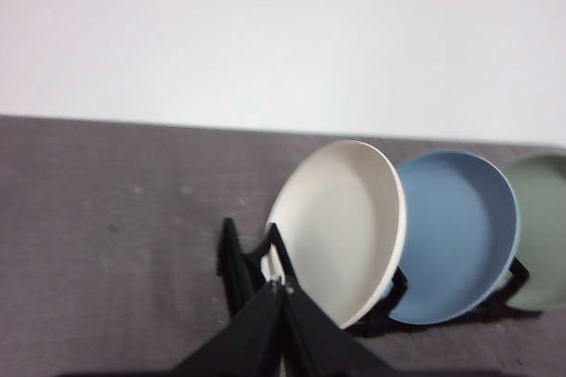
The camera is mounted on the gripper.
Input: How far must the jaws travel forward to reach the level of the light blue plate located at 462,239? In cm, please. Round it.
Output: 30
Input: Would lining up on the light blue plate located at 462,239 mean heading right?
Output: Yep
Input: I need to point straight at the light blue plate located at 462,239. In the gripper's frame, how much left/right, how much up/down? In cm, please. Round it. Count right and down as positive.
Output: 19, 12
